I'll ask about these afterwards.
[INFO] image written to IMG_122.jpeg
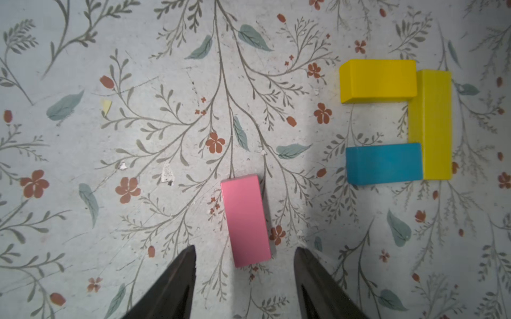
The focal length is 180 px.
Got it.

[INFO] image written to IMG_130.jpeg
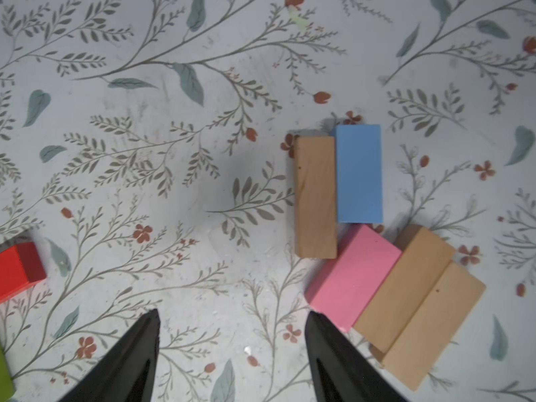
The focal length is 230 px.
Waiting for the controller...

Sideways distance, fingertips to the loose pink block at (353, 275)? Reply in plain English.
Approximately 75mm right.
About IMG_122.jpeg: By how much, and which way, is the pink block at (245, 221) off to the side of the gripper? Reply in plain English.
Estimate: 3mm left.
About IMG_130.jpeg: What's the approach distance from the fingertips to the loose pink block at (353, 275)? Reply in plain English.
Roughly 47mm.
